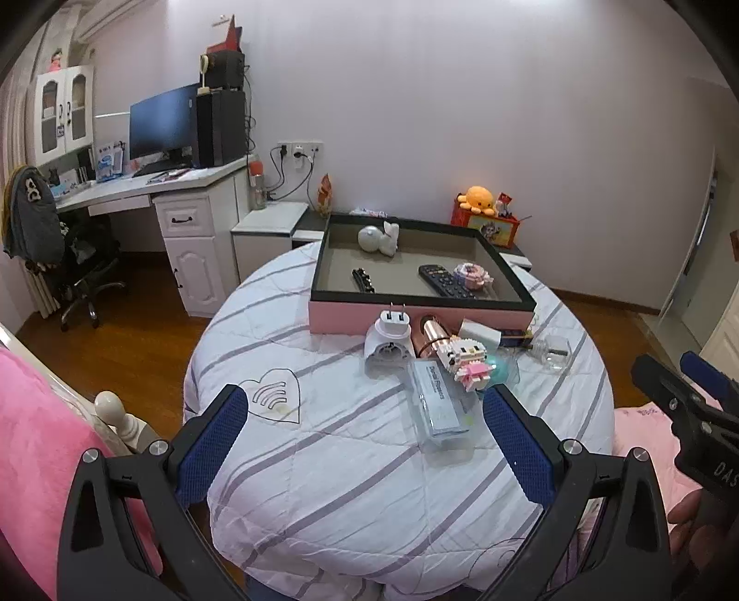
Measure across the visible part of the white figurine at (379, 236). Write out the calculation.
Physical span ≈ 6.5 cm
Opposite edges: (358, 233), (397, 240)
Span in pixels = √((397 - 358)² + (240 - 233)²) = 40 px
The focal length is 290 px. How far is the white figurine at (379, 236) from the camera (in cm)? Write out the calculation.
Depth = focal length × physical span / span in pixels = 290 × 6.5 / 40 = 47.1 cm
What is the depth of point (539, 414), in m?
0.247
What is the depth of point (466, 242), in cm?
51.1
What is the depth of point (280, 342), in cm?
30.8
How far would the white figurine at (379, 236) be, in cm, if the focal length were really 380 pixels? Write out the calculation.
Depth = focal length × physical span / span in pixels = 380 × 6.5 / 40 = 61.8 cm
